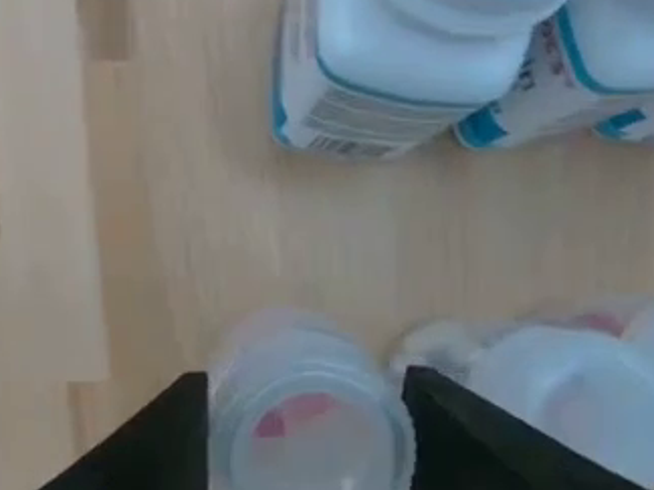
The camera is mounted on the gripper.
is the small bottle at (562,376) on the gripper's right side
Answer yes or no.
yes
